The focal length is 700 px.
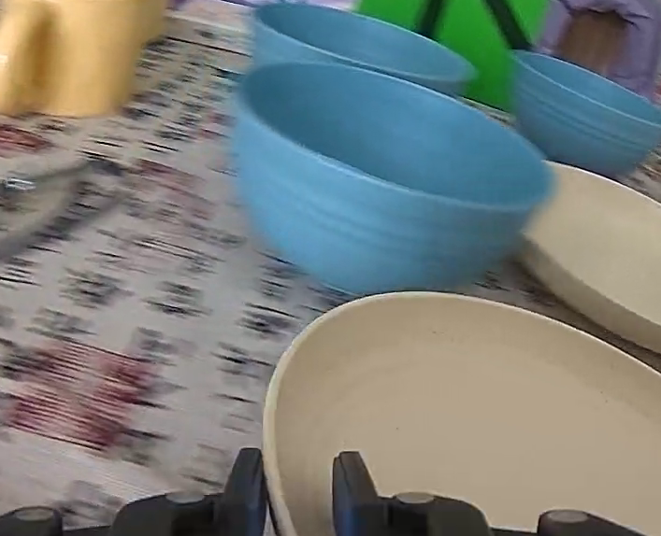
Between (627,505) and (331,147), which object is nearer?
(627,505)

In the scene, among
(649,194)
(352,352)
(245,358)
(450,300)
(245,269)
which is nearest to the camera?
(352,352)

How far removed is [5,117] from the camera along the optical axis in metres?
0.372

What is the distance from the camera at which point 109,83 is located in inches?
15.66

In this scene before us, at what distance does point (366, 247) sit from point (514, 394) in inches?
3.01

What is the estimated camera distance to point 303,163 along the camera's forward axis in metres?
0.247

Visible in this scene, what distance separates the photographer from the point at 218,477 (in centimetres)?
20.5

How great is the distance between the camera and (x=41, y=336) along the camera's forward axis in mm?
233

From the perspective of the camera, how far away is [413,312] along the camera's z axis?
22.1 cm

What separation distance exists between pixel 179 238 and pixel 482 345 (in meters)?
0.149

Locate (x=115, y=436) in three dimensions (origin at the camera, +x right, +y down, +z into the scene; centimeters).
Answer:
(-6.6, 5.2, 20.5)

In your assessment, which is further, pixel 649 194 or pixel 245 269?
pixel 649 194

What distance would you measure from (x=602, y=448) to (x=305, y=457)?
0.379 ft

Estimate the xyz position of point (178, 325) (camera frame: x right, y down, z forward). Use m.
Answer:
(-0.057, 0.022, 0.259)

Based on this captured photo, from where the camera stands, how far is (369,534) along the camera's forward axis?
0.101 meters

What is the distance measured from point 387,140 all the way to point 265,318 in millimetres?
137

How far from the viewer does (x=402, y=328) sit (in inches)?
8.57

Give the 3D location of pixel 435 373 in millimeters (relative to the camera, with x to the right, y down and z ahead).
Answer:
(33, 33, 220)

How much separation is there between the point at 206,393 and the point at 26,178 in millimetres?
159

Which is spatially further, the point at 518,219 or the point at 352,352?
the point at 518,219

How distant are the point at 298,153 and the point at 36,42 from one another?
0.212m

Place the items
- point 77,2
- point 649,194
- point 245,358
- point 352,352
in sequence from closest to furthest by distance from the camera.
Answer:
point 352,352 < point 245,358 < point 77,2 < point 649,194

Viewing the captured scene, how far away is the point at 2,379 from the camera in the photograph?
0.689ft
